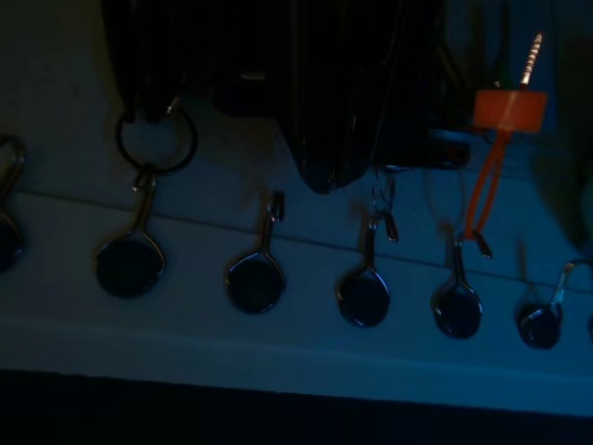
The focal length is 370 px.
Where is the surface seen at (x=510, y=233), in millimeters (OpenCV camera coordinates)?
(99, 2, 169)

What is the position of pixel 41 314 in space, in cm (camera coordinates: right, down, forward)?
(-8.3, 2.8, 11.8)

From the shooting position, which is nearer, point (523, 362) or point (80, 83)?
point (80, 83)

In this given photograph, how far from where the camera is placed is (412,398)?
5.76 inches

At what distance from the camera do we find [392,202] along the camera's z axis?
0.156 meters

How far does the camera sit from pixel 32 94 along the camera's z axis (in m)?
0.122

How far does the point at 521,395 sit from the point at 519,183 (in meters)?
0.096

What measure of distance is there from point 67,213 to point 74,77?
4.7 centimetres

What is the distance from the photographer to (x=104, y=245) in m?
0.125

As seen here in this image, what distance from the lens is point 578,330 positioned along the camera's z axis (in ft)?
0.553

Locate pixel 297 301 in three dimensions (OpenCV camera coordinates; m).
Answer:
(0.001, 0.027, 0.139)

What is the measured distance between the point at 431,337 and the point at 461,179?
0.072 m

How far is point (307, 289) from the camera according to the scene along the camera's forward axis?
14.1 centimetres

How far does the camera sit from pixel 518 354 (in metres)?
0.159

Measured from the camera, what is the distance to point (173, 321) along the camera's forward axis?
128 mm

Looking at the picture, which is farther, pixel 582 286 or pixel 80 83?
pixel 582 286

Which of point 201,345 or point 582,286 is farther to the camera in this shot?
point 582,286

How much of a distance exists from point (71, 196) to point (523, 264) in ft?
0.618

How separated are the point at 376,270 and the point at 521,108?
0.081 metres

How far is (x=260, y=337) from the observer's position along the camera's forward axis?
0.439 feet
